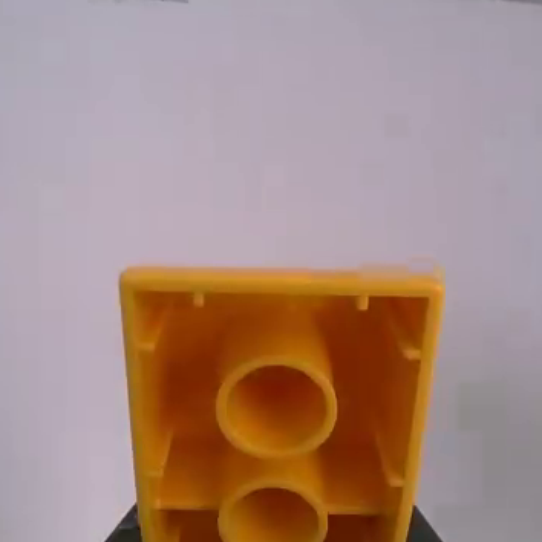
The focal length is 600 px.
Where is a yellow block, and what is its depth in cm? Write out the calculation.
Pixel: (276, 470)
Endpoints: (135, 471), (417, 471)
Size in pixels = 417 - 135 = 282 px
Physical size: about 3.4 cm
Depth = focal length * physical size / size in pixels = 600 * 3.4 / 282 = 7.2 cm
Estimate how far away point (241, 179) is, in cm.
33.3
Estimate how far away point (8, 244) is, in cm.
26.2
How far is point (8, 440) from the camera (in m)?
0.238
